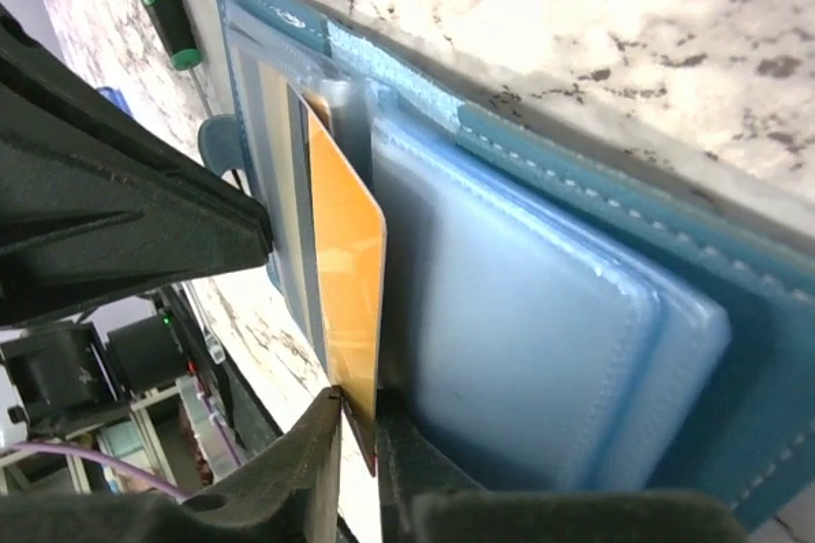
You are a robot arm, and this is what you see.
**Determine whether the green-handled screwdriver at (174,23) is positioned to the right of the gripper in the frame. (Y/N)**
N

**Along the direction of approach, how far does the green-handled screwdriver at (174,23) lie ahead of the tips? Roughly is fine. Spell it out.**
eleven centimetres

